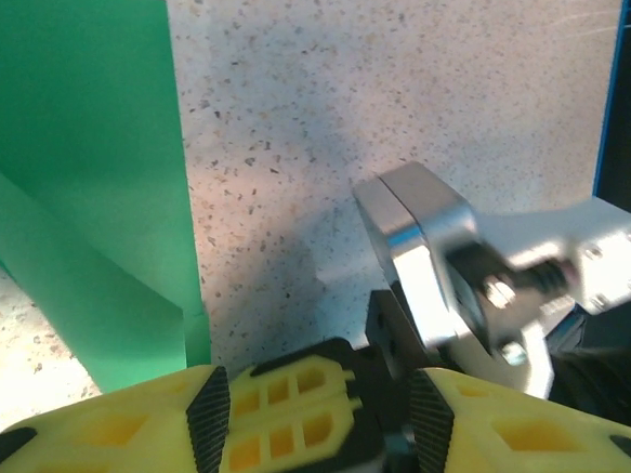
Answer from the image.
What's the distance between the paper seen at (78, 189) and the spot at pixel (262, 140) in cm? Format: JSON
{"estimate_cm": 6.7}

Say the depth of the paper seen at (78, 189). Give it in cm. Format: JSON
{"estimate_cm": 11.8}

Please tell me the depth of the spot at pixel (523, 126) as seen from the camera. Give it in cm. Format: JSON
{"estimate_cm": 32.5}

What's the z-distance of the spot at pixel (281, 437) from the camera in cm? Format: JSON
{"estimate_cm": 12.6}

